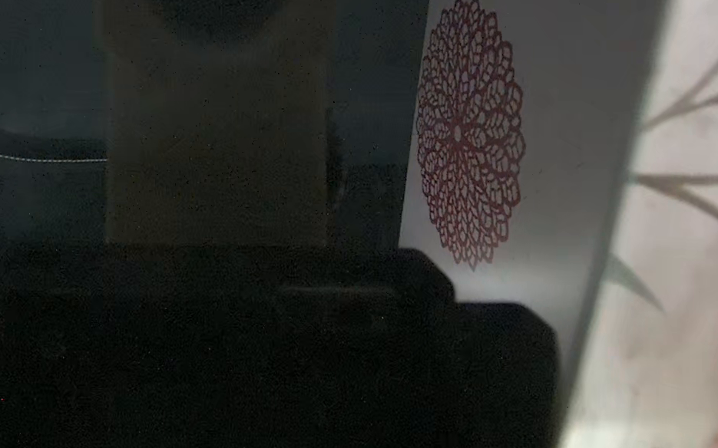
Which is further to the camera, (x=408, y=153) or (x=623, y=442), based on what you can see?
(x=623, y=442)

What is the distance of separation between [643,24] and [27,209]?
115 millimetres

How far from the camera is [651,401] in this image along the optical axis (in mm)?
127

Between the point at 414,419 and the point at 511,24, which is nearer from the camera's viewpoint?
the point at 414,419

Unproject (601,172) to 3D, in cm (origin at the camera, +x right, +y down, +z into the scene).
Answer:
(4.2, -1.0, 11.2)

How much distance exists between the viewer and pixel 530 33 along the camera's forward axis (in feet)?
0.330

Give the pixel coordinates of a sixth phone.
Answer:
[195, 55]

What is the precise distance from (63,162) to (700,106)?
11.6cm

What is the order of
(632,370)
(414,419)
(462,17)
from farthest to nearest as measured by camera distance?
(632,370), (462,17), (414,419)

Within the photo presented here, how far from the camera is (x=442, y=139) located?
0.101 meters

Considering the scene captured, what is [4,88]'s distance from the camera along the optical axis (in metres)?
0.074

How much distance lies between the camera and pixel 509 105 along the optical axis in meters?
0.103

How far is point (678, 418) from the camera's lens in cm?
13.0

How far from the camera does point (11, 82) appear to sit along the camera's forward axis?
7.4 cm

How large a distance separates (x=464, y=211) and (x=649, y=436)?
0.192ft

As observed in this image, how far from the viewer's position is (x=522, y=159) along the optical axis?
10.6 cm

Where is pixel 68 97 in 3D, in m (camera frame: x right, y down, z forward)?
(-0.049, -0.020, 0.078)

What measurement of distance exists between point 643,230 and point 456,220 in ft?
0.118
